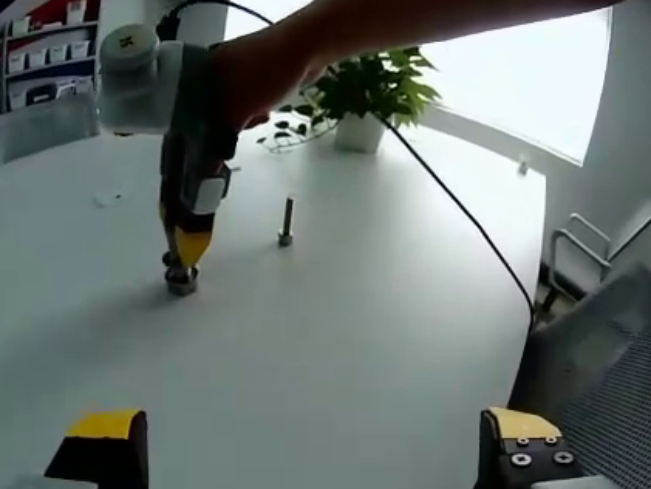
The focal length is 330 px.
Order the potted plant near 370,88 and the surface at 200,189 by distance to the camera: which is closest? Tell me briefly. The surface at 200,189, by the look of it.
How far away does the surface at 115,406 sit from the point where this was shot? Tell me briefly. About 17.4 cm from the camera.
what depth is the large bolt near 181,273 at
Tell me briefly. Depth: 28.6 cm.
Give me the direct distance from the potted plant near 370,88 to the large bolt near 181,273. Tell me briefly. roughly 72.5 cm
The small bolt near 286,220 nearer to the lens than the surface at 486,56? Yes
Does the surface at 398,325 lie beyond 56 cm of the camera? No
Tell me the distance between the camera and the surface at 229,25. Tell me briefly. 359.2 cm, roughly.
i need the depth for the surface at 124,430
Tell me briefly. About 7.4 cm.
